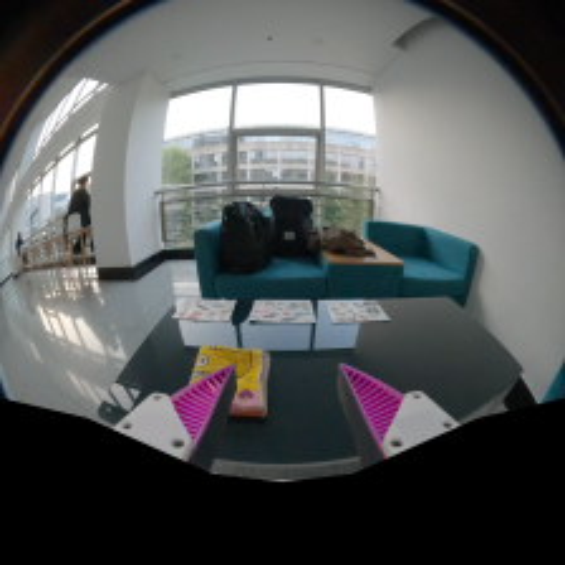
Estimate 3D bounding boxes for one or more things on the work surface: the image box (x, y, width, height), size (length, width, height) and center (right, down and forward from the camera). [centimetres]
- yellow and pink package: [189, 346, 81, 70], [17.8, 15.7, 4.2], [-12.0, 20.8, 42.3] cm

